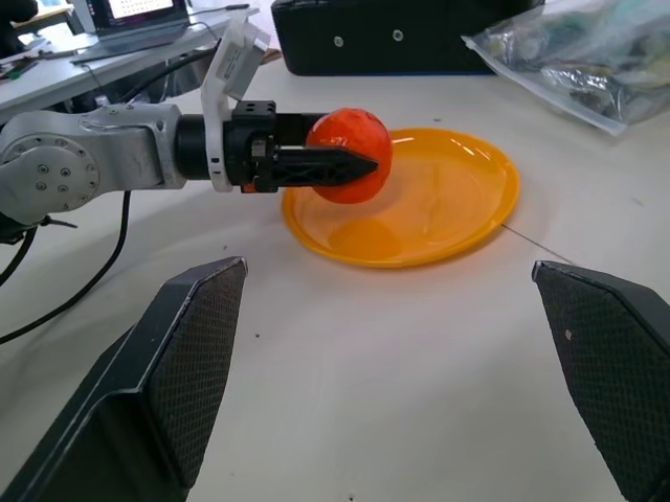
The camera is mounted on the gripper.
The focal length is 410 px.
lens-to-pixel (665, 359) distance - 6 centimetres
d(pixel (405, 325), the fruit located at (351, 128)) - 15 centimetres
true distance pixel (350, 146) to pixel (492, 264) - 13 centimetres
